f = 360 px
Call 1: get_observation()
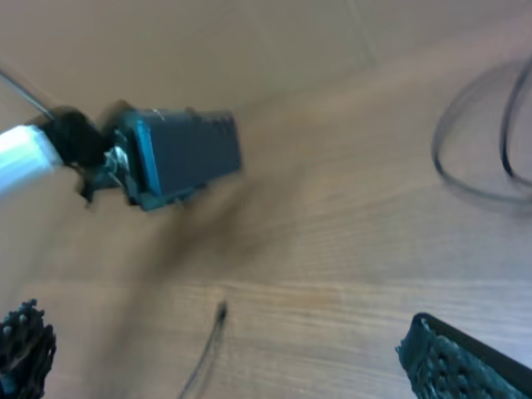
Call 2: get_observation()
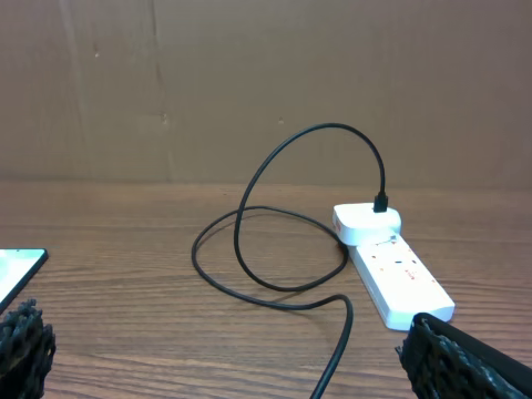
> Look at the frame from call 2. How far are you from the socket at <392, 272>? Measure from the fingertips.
31.0 cm
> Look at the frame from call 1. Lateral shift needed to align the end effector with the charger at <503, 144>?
right 27.8 cm
